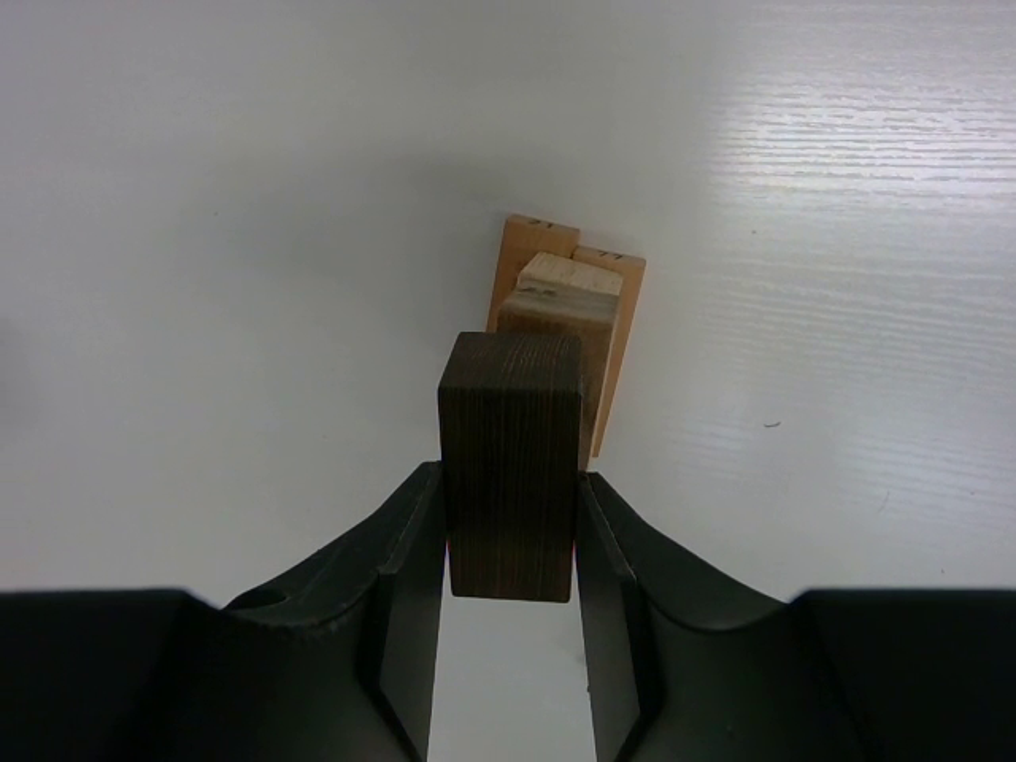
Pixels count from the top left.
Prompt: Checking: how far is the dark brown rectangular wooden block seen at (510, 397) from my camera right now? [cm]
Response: 12.4

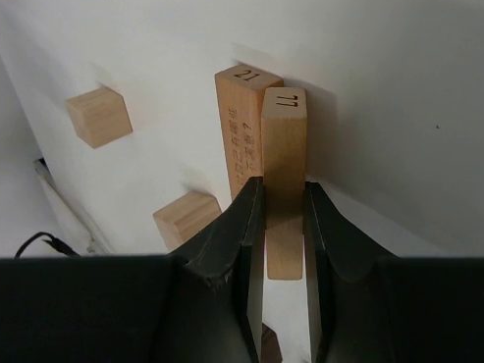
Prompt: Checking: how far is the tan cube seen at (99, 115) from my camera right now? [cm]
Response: 26.1

